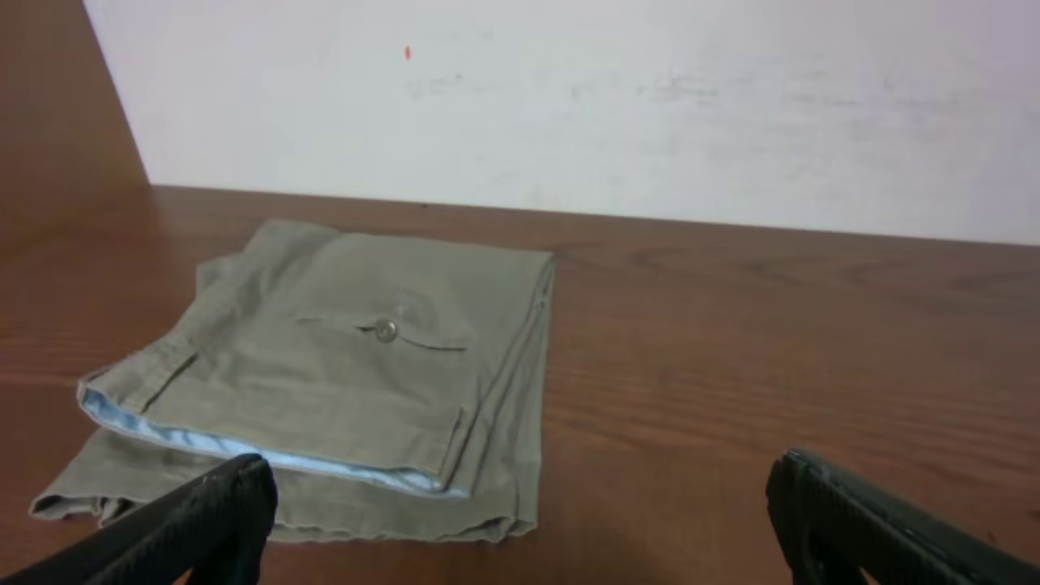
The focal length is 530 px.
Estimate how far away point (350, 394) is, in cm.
31.2
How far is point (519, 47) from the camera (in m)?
0.517
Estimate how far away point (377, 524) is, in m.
0.258
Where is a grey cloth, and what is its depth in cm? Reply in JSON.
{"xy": [277, 374], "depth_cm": 32.6}
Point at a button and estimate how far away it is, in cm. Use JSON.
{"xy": [384, 325], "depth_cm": 37.1}
